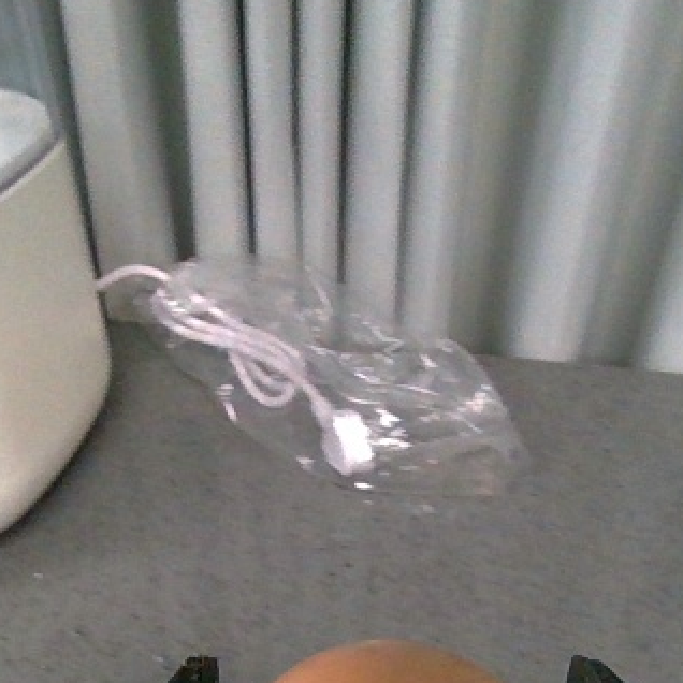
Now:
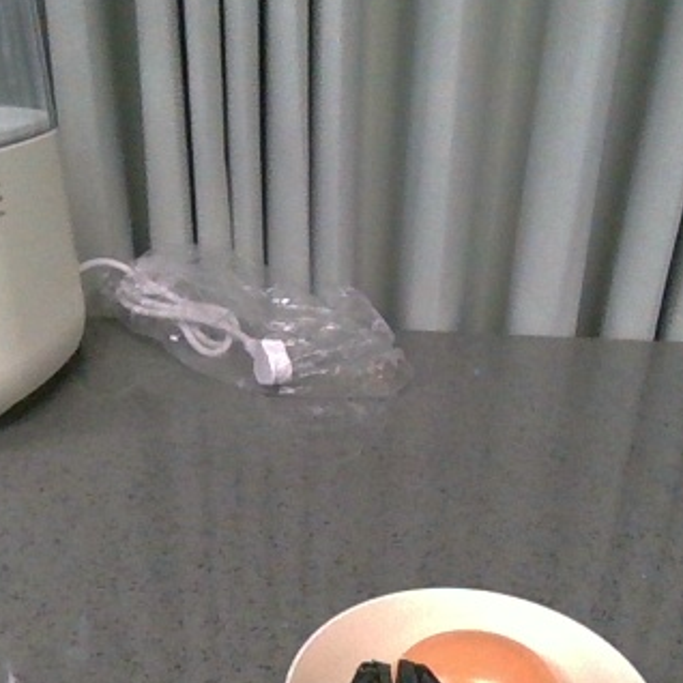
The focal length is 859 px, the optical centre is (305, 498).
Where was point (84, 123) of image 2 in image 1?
[107, 93]
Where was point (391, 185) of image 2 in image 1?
[512, 176]
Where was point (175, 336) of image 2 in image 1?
[224, 371]
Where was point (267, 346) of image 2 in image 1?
[341, 425]
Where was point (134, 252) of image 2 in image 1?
[175, 251]
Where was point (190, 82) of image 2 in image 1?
[247, 43]
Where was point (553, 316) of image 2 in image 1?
out of view
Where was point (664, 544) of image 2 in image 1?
out of view
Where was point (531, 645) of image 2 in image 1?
out of view
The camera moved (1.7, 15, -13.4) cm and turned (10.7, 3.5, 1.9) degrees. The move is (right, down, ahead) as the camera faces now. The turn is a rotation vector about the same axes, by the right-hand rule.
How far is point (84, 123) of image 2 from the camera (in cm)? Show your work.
In image 1: (107, 93)
Lens distortion: small
Corrected for the turn = (107, 93) rotated by (-10.7, -3.5, -1.9) degrees = (56, 278)
Shift in y = 278 − 123 = 155 px
Pixels from centre = 278 − 498 = -220 px
Depth = (focal length × move down − pixels from centre × move ahead) / shift = (859 × 15 − (-220) × (-13.4)) / 155 = (12885 − 2948) / 155 = 9937 / 155 = 64.1 cm
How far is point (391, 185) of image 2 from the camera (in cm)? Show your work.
In image 1: (512, 176)
Lens distortion: small
Corrected for the turn = (512, 176) rotated by (-10.7, -3.5, -1.9) degrees = (441, 346)
Shift in y = 346 − 185 = 161 px
Pixels from centre = 346 − 498 = -152 px
Depth = (focal length × move down − pixels from centre × move ahead) / shift = (859 × 15 − (-152) × (-13.4)) / 161 = (12885 − 2036.8) / 161 = 10848.2 / 161 = 67.4 cm
